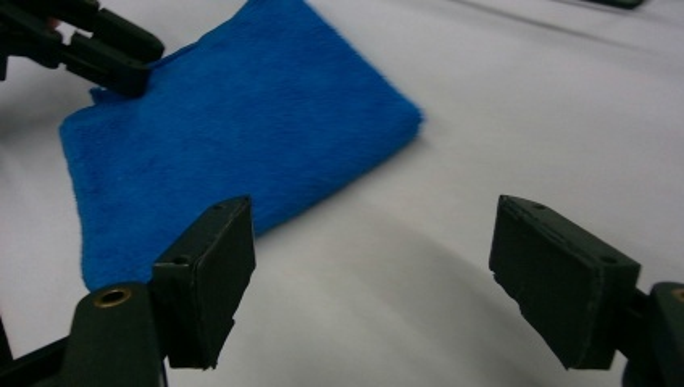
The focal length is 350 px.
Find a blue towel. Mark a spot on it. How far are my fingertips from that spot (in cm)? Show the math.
Where the fingertips would meet: at (369, 213), depth ≈ 11.2 cm
Blue towel: at (266, 116), depth ≈ 19.5 cm
Ahead = object depth - fingertip depth = 19.5 - 11.2 = 8.3 cm
Right of the fingertips ≈ -5.0 cm
Down from the fingertips ≈ -4.9 cm
Straight-line distance = √(ahead² + right² + down²) = √(8.3² + (-5.0)² + (-4.9)²) = 10.9 cm
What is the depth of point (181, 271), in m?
0.063
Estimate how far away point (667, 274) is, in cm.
11.3
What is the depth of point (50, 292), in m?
0.172
